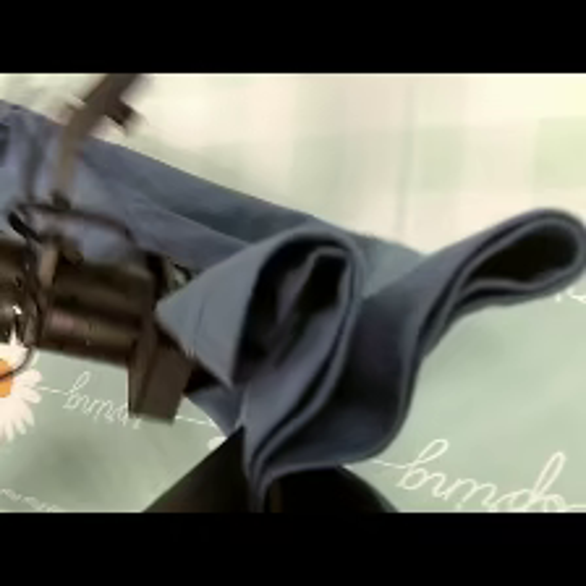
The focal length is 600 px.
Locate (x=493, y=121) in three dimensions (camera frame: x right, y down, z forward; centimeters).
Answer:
(14.0, -12.0, 35.3)

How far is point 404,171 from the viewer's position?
382mm

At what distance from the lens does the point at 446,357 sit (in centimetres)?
37.4

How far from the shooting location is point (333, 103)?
0.404m

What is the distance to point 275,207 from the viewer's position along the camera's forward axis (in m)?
0.429

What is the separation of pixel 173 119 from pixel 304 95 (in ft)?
0.375

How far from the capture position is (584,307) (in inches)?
13.14

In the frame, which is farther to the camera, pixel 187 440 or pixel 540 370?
pixel 187 440

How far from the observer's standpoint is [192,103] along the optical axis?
0.463m

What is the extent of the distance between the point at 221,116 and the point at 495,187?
207mm

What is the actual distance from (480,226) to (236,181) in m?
0.179

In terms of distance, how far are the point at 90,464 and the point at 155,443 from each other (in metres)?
0.083

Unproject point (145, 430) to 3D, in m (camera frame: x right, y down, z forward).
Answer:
(-0.093, 0.089, 0.508)

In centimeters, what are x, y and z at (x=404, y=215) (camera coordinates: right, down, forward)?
(9.6, -7.0, 38.4)

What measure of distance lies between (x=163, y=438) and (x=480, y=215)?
298 mm

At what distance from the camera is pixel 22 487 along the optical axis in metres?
0.596

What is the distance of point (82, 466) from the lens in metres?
0.551

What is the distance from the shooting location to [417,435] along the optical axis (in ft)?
1.270

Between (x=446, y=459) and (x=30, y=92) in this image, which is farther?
(x=30, y=92)

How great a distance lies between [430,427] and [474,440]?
0.028 metres

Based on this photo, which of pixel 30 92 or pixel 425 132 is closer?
pixel 425 132
